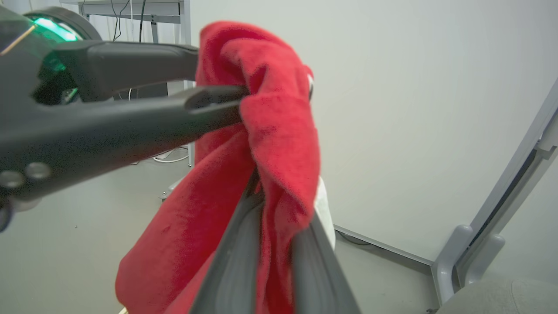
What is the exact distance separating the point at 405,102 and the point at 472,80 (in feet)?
0.457

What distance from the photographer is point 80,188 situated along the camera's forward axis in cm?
88.0

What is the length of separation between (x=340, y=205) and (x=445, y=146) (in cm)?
34.0

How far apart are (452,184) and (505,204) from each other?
136mm

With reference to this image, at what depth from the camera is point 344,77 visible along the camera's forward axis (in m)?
0.565

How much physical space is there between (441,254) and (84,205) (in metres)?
1.267

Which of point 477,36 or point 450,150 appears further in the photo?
point 450,150

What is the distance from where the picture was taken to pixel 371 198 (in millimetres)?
655

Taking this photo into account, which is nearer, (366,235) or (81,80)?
(81,80)

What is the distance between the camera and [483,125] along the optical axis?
0.471 m

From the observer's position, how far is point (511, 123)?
1.466 ft

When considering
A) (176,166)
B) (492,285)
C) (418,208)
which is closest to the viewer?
(492,285)

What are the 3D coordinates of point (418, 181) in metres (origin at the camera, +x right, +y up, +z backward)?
(0.389, -0.071, -0.578)

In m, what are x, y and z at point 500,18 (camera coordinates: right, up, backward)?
(0.452, 0.277, -0.394)

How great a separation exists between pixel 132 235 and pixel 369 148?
0.813 metres

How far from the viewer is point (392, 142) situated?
0.571 meters

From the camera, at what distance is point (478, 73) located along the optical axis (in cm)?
44.3

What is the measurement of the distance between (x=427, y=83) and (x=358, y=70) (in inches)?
6.45

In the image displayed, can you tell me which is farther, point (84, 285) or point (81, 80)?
point (84, 285)

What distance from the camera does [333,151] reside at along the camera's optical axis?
0.651 m

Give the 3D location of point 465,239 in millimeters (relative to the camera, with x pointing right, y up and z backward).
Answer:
(530, -236, -574)

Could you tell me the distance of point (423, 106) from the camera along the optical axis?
1.675 feet

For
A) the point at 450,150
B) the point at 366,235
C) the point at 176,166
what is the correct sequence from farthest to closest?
the point at 176,166 → the point at 366,235 → the point at 450,150
